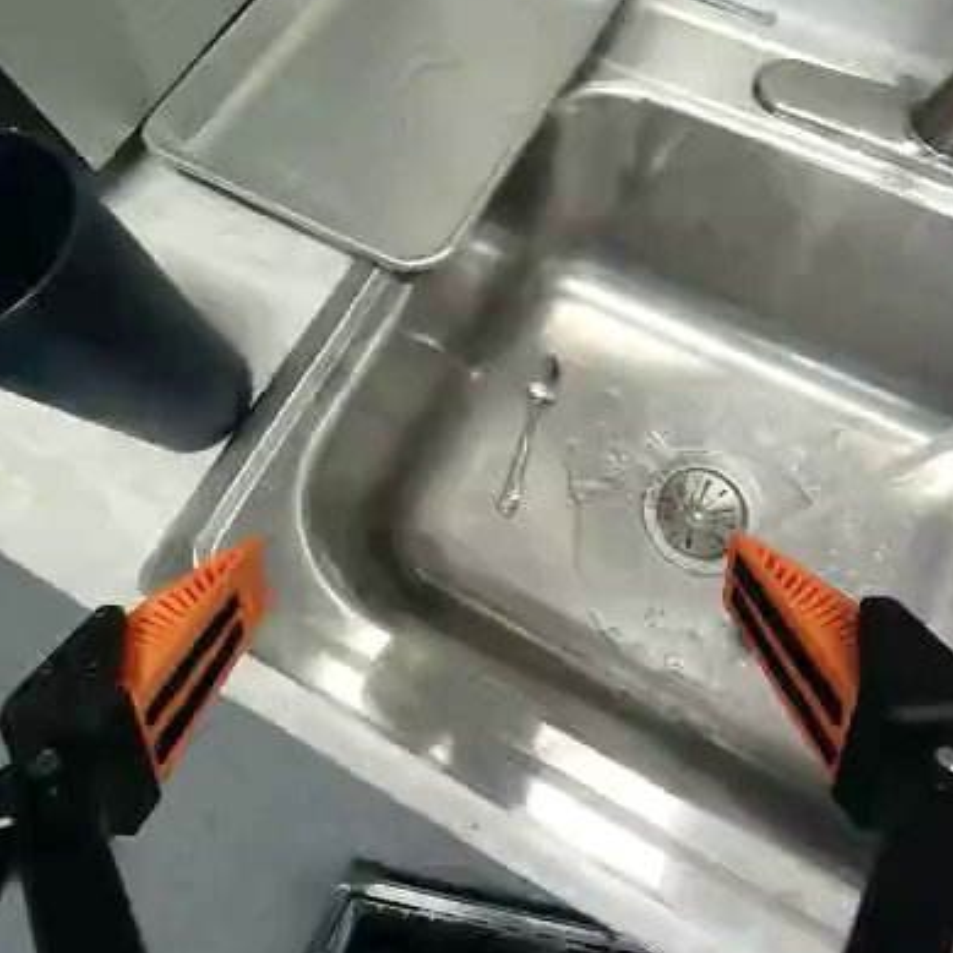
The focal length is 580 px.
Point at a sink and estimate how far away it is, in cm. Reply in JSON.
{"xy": [665, 346], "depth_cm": 57.3}
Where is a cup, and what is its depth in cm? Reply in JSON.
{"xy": [52, 295], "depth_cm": 19.2}
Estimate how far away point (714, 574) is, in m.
0.53
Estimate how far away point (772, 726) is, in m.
0.48
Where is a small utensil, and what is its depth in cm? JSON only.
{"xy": [530, 437], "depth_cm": 56.0}
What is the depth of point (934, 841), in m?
0.09
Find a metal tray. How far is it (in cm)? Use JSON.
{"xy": [393, 72], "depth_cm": 42.7}
